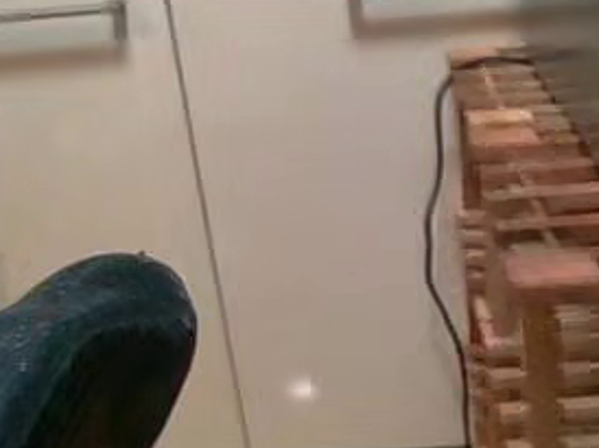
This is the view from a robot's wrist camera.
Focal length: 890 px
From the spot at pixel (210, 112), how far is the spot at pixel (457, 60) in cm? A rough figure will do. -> 27 cm
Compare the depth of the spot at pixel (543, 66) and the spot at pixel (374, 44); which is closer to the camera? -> the spot at pixel (543, 66)
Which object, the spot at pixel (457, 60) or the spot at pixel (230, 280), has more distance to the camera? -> the spot at pixel (230, 280)
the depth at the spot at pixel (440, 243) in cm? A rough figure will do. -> 102 cm
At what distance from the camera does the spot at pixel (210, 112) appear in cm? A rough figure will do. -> 98 cm
